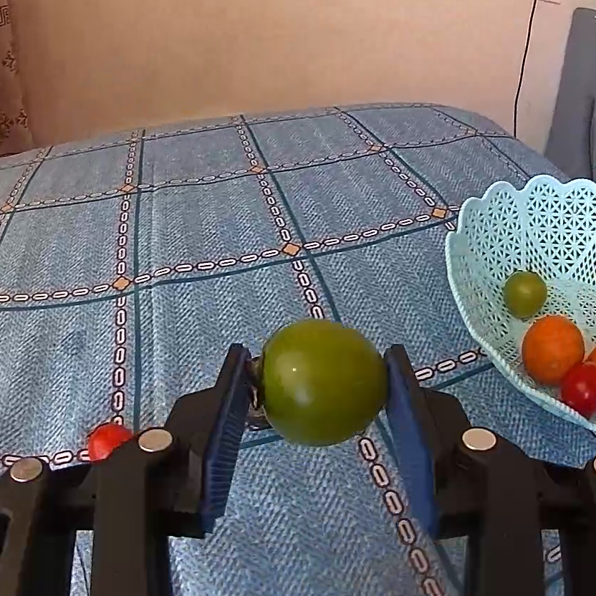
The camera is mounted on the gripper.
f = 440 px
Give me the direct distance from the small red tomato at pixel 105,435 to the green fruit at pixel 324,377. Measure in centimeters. 14.4
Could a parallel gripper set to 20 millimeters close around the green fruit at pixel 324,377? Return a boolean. false
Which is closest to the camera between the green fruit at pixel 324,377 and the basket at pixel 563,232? green fruit
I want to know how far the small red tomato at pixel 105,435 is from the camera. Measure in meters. 0.184
